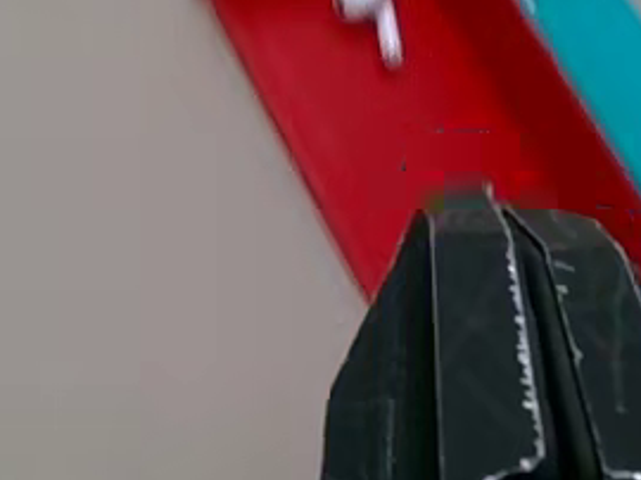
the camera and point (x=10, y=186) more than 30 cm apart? no
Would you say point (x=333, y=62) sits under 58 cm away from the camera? yes
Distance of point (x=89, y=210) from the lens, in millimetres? 253 mm
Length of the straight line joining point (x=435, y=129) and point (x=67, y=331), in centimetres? 12.1 cm
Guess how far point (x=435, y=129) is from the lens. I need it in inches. 11.3 in
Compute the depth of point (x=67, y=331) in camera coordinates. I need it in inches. 9.4 in
